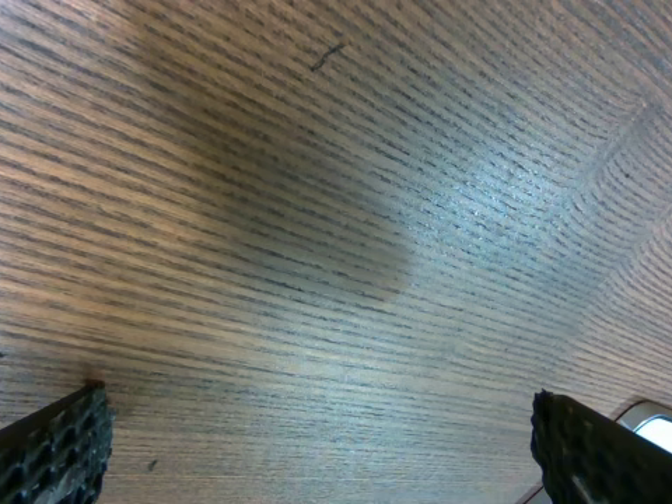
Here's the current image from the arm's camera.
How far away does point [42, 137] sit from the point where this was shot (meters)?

0.068 meters

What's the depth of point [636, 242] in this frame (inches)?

5.2 inches

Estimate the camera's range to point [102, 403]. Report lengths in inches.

3.6 inches

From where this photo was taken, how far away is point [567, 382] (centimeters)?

16.0 centimeters

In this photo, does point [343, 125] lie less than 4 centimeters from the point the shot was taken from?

nope

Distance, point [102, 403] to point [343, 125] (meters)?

0.074 meters

